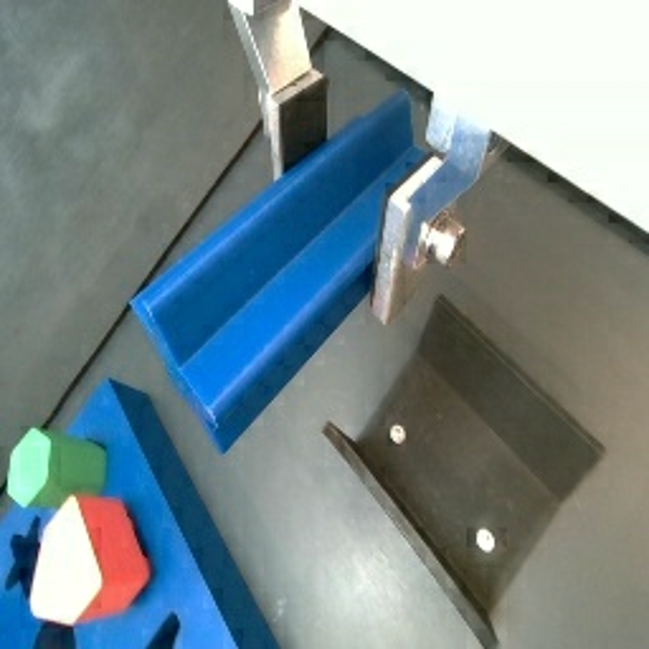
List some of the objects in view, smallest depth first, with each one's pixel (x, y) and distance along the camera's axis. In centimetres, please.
1. red and white block: [92, 564], 23.9 cm
2. green hexagonal block: [46, 467], 27.0 cm

